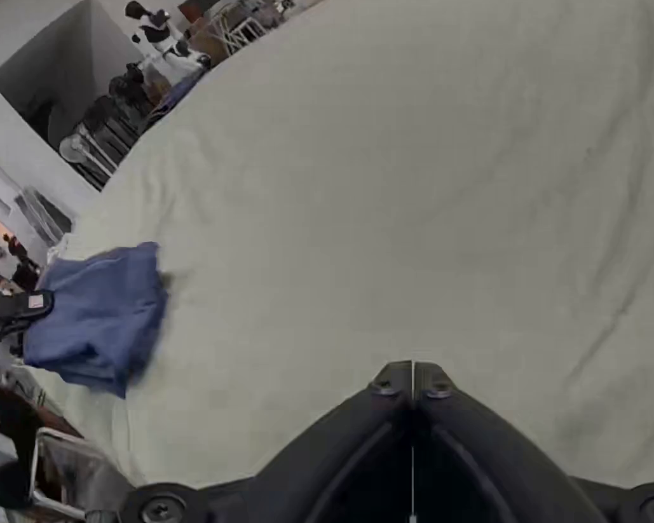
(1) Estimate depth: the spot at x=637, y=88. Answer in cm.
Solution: It's about 14 cm away.
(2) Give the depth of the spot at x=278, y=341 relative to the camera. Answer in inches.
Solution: Roughly 9 in from the viewpoint.
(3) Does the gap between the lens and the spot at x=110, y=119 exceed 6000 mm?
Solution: no
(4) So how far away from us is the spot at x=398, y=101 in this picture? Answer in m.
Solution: The camera is 0.30 m from the spot at x=398, y=101.
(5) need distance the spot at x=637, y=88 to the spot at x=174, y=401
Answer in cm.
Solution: They're about 42 cm apart.
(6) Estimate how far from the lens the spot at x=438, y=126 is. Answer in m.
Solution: 0.25 m.
